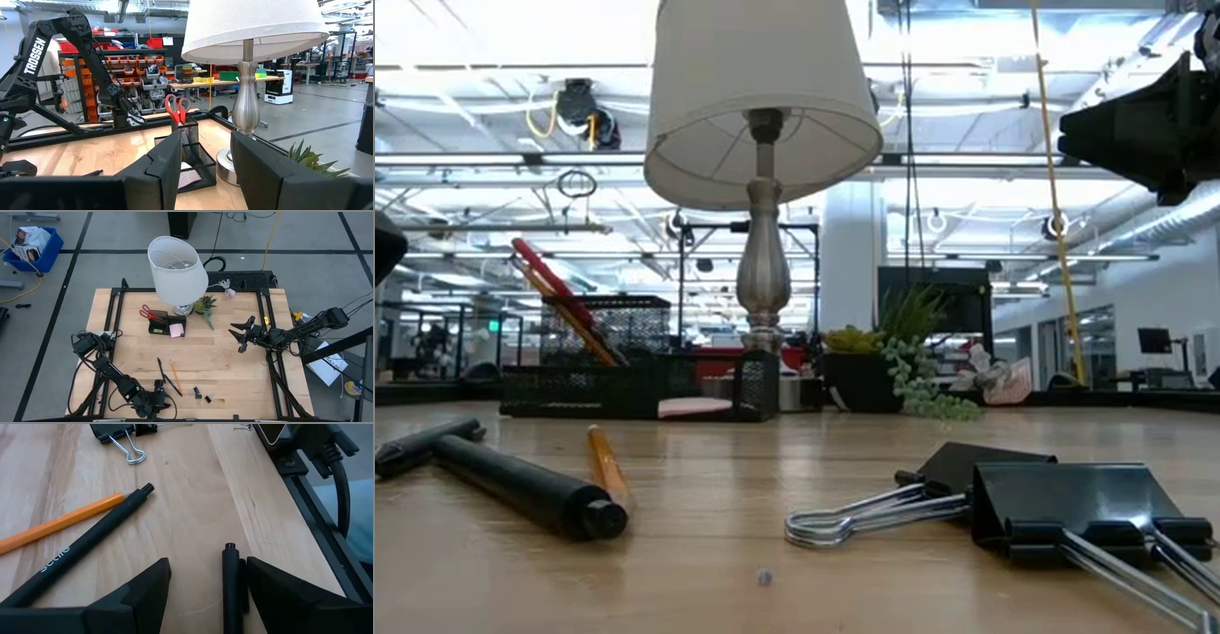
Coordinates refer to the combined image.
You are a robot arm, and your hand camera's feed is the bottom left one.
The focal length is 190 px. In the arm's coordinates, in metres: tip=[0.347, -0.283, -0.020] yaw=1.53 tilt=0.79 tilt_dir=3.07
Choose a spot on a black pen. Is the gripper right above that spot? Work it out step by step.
Black pen: at (232, 593)
Spot straight below the gripper: (205, 563)
Error right in the image ≈ 0.010 m
Error up in the image ≈ -0.019 m
Image right, in the arm's axes = (cos(yaw), sin(yaw)) = (cos(1.53), sin(1.53)) = (0.041, 0.999)
Image up, in the arm's axes = (-sin(yaw), cos(yaw)) = (-0.999, 0.041)
Move = error right × image right + error up × image up = 0.010 × (0.041, 0.999) + (-0.019) × (-0.999, 0.041) = (0.019, 0.009) m
Goal = tip + move = (0.347, -0.283) + (0.019, 0.009) = (0.366, -0.274) m
Distance to move = √(0.019² + 0.009²) = 0.021 m
Lined up (within 0.02 m)? 0.021 ≥ 0.02, so no
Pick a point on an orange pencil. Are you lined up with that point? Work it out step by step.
Orange pencil: at (59, 528)
Spot straight below the gripper: (205, 563)
Error right in the image ≈ -0.082 m
Error up in the image ≈ 0.016 m
Image right, in the arm's axes = (cos(yaw), sin(yaw)) = (cos(1.53), sin(1.53)) = (0.041, 0.999)
Image up, in the arm's axes = (-sin(yaw), cos(yaw)) = (-0.999, 0.041)
Move = error right × image right + error up × image up = -0.082 × (0.041, 0.999) + 0.016 × (-0.999, 0.041) = (-0.019, -0.081) m
Goal = tip + move = (0.347, -0.283) + (-0.019, -0.081) = (0.328, -0.364) m
Distance to move = √((-0.019)² + (-0.081)²) = 0.083 m
Lined up (within 0.02 m)? 0.083 ≥ 0.02, so no
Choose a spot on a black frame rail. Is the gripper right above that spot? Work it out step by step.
Black frame rail: at (314, 500)
Spot straight below the gripper: (205, 563)
Error right in the image ≈ 0.063 m
Error up in the image ≈ 0.034 m
Image right, in the arm's axes = (cos(yaw), sin(yaw)) = (cos(1.53), sin(1.53)) = (0.041, 0.999)
Image up, in the arm's axes = (-sin(yaw), cos(yaw)) = (-0.999, 0.041)
Move = error right × image right + error up × image up = 0.063 × (0.041, 0.999) + 0.034 × (-0.999, 0.041) = (-0.031, 0.064) m
Goal = tip + move = (0.347, -0.283) + (-0.031, 0.064) = (0.316, -0.219) m
Distance to move = √((-0.031)² + 0.064²) = 0.071 m
Lined up (within 0.02 m)? 0.071 ≥ 0.02, so no
